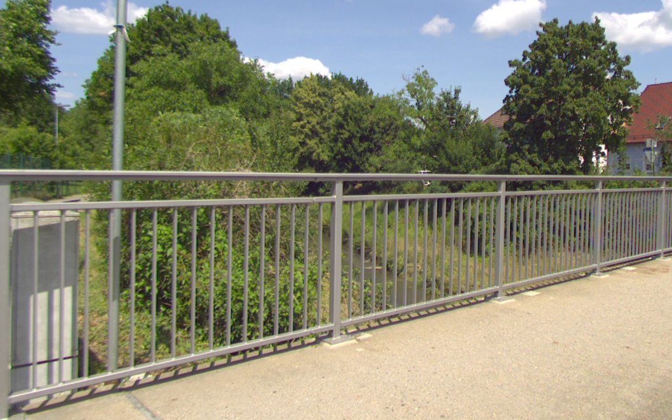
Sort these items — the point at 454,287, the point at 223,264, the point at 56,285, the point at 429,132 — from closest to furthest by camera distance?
1. the point at 223,264
2. the point at 56,285
3. the point at 454,287
4. the point at 429,132

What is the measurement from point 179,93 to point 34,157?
27.0 feet

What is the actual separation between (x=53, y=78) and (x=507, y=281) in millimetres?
19802

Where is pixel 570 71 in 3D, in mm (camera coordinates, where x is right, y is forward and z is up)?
(14302, 32301, 8107)

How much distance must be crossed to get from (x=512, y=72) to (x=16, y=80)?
2827 centimetres

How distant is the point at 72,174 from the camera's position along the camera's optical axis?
322 centimetres

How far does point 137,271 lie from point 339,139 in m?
65.1

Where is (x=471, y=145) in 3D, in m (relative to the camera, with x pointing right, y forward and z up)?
(10.44, 41.53, 4.77)

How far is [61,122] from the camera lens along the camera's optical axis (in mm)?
70252

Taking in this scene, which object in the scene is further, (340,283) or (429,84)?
(429,84)

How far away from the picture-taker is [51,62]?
20.0 metres

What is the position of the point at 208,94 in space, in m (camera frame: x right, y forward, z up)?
(-8.47, 37.58, 7.49)

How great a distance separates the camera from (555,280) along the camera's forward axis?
2628 cm

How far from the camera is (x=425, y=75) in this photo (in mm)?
52617

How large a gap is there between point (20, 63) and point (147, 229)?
11991mm

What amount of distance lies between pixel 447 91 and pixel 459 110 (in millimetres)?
2100

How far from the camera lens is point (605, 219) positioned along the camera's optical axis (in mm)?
7268

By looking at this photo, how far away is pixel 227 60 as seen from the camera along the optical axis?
114 feet

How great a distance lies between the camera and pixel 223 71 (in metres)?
35.5

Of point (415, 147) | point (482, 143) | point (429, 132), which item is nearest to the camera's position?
point (482, 143)

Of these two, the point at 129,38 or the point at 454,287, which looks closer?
the point at 129,38

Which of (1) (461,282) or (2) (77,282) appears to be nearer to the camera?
(2) (77,282)

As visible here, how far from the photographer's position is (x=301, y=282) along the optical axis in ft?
82.1
